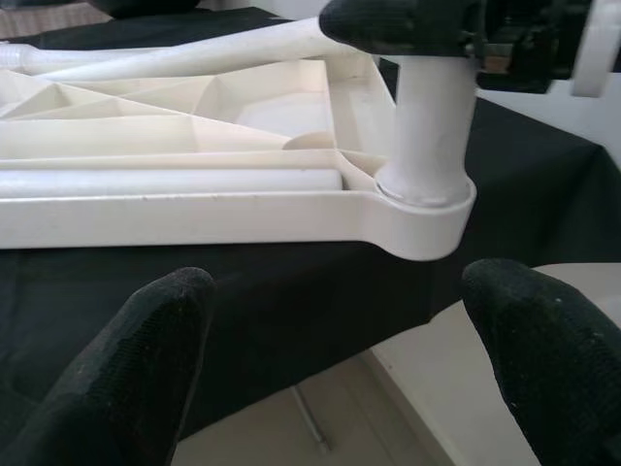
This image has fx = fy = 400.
Query: From the camera, how far is the socket at [422, 208]? Reply in plain English.
Result: About 229 millimetres from the camera.
Query: What is the depth value of the point at [311, 249]? Reply in plain English.
Result: Approximately 257 millimetres.
Query: From the camera's point of view, is the point at [362, 188] or the point at [347, 72] farther away? Reply in plain English.
Result: The farther one is the point at [347, 72].
